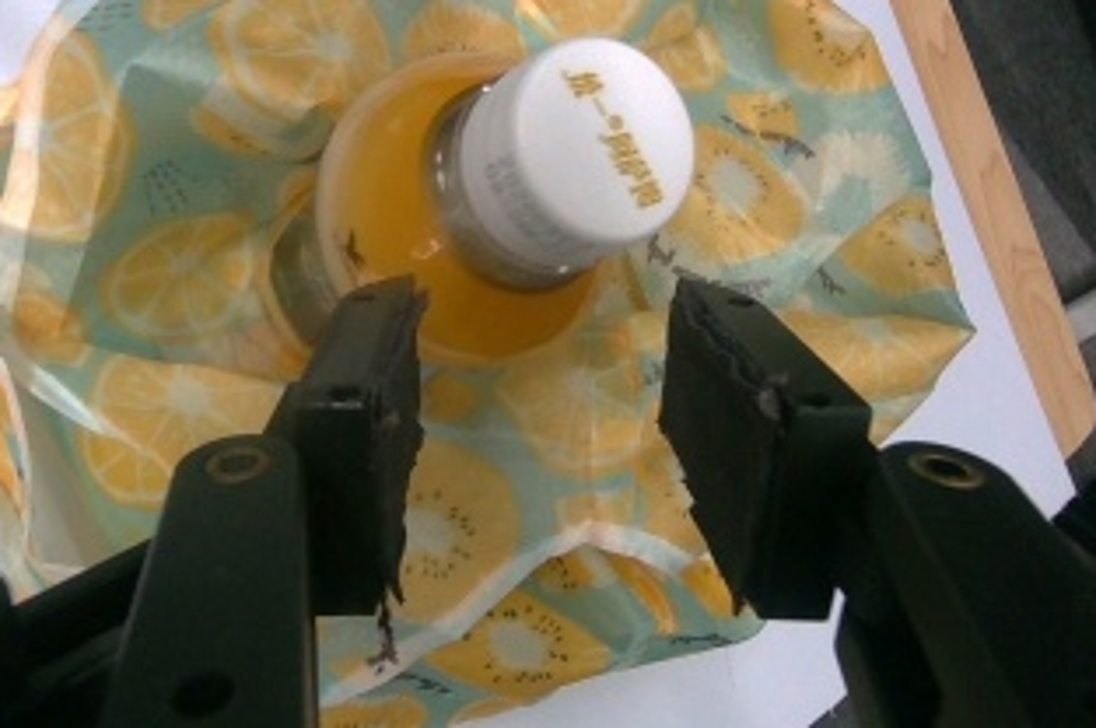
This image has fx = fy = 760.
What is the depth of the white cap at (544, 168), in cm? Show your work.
Real size ≈ 3.3 cm
Edges: (469, 206), (679, 101)
Size in pixels = √((679 - 469)² + (206 - 101)²) = 235 px
Distance from the camera = focal length × real size / size in pixels = 760 × 3.3 / 235 = 10.7 cm
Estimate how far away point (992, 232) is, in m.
0.406
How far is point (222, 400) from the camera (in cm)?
18.8
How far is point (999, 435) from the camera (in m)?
0.363
